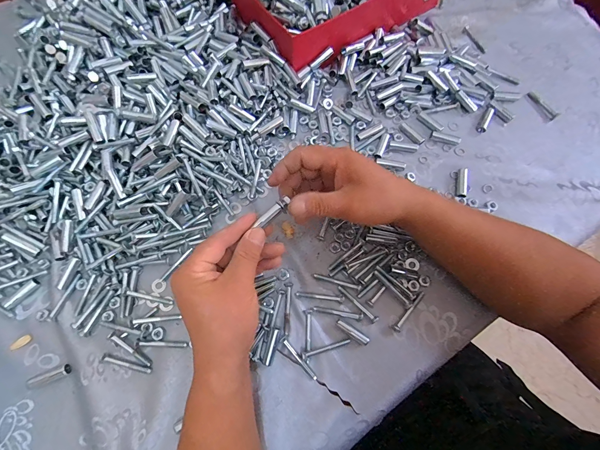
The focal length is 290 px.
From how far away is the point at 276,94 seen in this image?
0.425 meters

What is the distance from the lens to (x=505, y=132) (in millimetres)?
423

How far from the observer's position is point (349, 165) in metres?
0.281

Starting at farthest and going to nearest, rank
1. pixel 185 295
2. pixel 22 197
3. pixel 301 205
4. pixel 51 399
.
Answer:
1. pixel 22 197
2. pixel 51 399
3. pixel 301 205
4. pixel 185 295

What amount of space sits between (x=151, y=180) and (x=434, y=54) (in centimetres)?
44.1

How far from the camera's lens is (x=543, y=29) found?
48.8cm

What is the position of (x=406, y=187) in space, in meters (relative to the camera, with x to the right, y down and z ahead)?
(0.104, -0.036, 0.287)

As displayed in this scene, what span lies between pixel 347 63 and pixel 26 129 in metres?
0.449

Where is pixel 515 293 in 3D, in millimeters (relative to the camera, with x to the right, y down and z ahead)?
(223, 71, 303)

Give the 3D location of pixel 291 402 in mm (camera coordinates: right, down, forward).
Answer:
(-9, 186, 308)

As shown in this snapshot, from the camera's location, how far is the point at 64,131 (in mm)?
387

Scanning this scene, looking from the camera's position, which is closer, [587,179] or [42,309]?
[42,309]

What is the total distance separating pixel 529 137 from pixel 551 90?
0.098m

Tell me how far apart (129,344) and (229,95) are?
0.326 meters

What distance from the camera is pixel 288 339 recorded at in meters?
0.329

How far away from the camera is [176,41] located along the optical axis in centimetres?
44.6

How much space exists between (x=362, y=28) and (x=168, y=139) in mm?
329

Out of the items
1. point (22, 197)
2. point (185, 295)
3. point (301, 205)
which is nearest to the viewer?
point (185, 295)

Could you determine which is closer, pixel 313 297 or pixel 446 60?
pixel 313 297

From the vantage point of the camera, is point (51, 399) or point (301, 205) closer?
point (301, 205)

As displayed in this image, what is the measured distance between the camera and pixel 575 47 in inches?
18.70

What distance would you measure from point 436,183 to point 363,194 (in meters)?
0.179

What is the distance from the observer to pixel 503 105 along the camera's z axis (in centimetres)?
43.0
